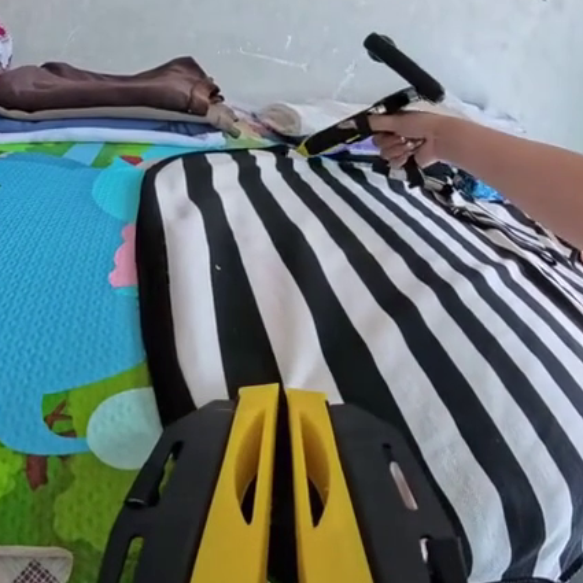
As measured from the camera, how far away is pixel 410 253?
0.55 meters

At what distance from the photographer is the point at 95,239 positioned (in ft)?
1.26

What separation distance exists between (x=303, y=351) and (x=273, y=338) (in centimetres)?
2.7

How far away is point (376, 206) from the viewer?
0.69m

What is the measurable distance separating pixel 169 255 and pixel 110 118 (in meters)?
0.52

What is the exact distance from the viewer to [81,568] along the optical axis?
0.462 feet

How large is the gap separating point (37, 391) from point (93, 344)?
0.06m

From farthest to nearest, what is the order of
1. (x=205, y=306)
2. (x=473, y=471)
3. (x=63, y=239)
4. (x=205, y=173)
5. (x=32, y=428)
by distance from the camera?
(x=205, y=173)
(x=63, y=239)
(x=205, y=306)
(x=473, y=471)
(x=32, y=428)

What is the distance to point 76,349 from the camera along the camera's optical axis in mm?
253

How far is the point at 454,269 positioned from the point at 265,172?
0.35m

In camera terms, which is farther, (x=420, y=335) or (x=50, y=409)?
(x=420, y=335)

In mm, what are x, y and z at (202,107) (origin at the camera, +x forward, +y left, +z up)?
(737, 173, 373)

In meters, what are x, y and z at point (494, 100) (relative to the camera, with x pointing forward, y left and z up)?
(1.444, -0.833, 0.847)

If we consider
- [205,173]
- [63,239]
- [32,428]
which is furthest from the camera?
[205,173]

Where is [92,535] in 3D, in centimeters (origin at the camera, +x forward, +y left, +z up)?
(15.7, 10.6, -12.1)

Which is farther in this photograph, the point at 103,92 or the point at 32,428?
the point at 103,92

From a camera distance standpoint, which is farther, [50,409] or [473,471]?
[473,471]

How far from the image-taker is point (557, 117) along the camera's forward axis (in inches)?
60.86

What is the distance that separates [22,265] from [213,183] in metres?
0.30

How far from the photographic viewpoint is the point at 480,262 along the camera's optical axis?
0.60 m

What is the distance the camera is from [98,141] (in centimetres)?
69.0

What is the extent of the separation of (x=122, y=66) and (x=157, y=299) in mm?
1105

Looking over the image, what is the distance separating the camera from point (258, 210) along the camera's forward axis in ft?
1.71
